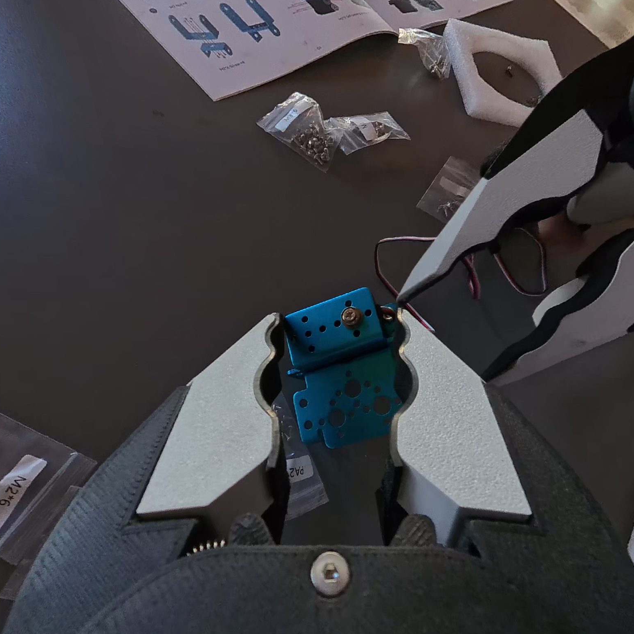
- I'm trying to figure out if the dark worktop near column 118, row 227 or the blue perforated bracket near column 341, row 370 is closer to the camera. Which? Answer in a sentence.
- The dark worktop near column 118, row 227 and the blue perforated bracket near column 341, row 370 differ in depth, and the closer of them is the blue perforated bracket.
- Which object, pixel column 183, row 357 or the open instruction booklet near column 288, row 7, has more distance to the camera? Answer in a sentence.
- Measured from the camera, the farther of pixel column 183, row 357 and the open instruction booklet near column 288, row 7 is the open instruction booklet near column 288, row 7.
- I'd like the distance from the camera to pixel column 64, row 253. Answer in a sentence.
- From the lens, pixel column 64, row 253 is about 18.6 cm away.
